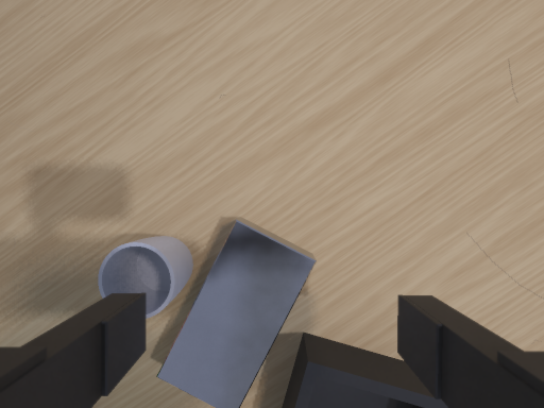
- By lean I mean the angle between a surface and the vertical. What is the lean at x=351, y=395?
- ~90°
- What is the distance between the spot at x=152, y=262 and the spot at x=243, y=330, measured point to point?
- ~75 mm
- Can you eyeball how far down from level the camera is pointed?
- ~87°
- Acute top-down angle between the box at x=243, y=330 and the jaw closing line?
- ~63°
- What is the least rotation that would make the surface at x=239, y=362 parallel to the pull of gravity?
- ~90°
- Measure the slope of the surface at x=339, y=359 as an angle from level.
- ~90°
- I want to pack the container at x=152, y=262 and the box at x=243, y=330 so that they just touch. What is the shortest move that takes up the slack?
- ~11 mm
